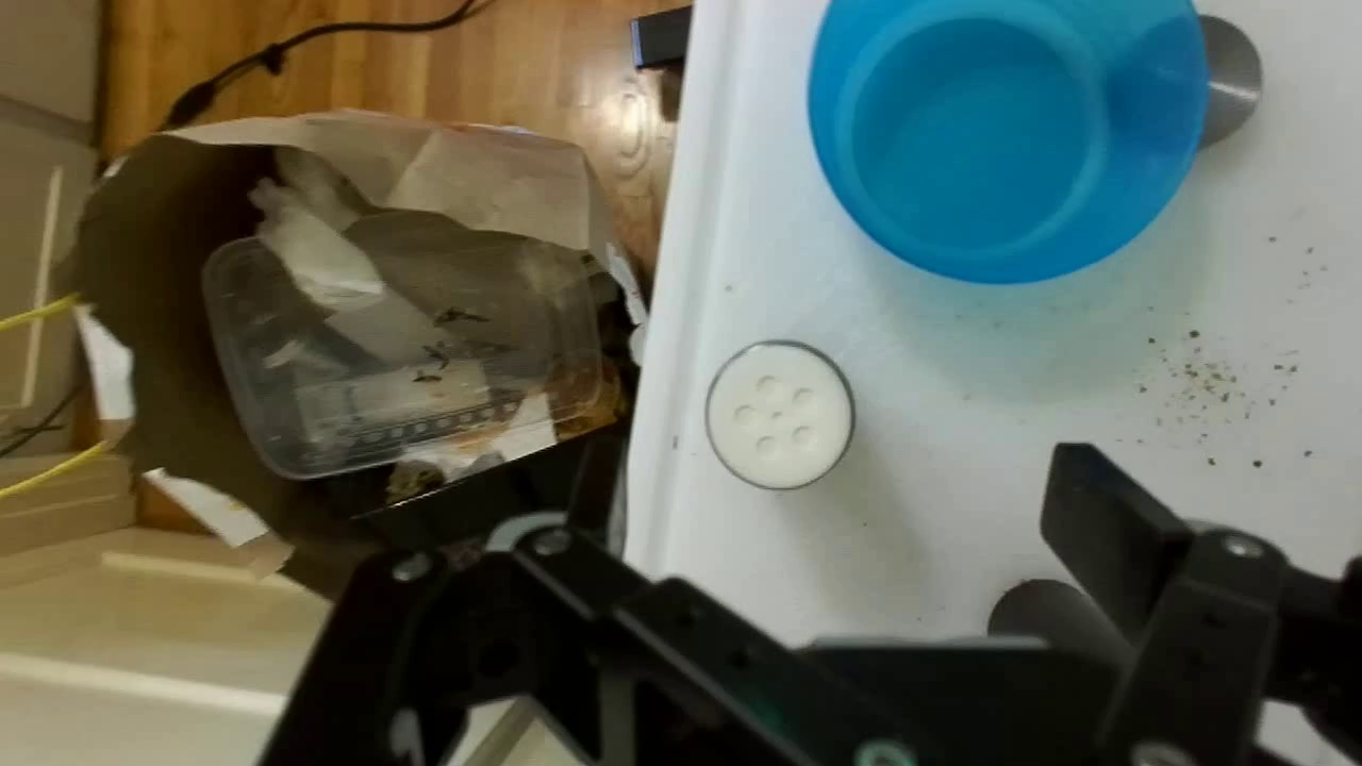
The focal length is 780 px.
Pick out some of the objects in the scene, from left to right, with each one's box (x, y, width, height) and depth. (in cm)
- clear plastic container: [202, 212, 400, 267]; 51.6 cm
- blue plastic bowl: [809, 0, 400, 283]; 28.4 cm

